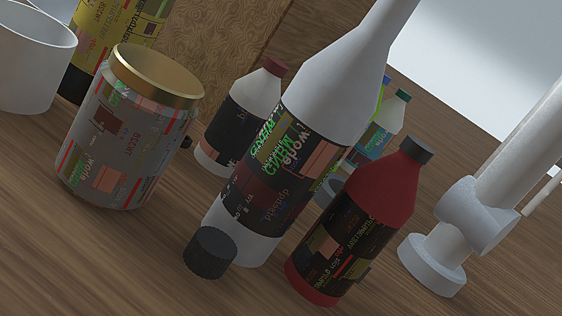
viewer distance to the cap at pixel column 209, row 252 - 14.9 in
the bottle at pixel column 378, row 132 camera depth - 32.9 in
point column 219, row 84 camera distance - 25.4 in
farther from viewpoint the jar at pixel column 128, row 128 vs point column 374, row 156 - point column 374, row 156
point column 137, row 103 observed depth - 13.6 in
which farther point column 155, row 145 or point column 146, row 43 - point column 146, row 43
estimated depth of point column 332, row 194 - 25.8 in
